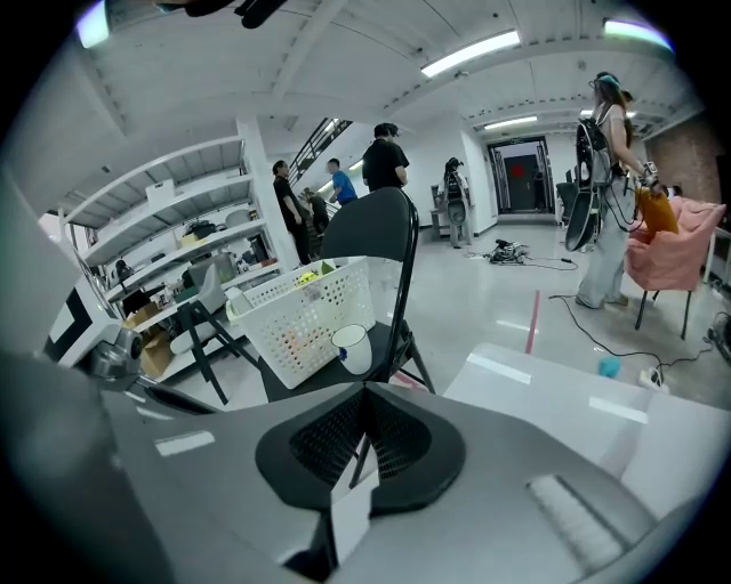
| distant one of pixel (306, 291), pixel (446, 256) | pixel (446, 256) |
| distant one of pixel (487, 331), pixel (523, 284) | pixel (523, 284) |
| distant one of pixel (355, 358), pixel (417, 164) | pixel (417, 164) |
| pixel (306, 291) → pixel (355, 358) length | 0.169 metres |
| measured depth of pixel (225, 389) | 0.946 metres |
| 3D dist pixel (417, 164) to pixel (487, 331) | 4.346 metres |
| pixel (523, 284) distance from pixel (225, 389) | 2.539 metres |
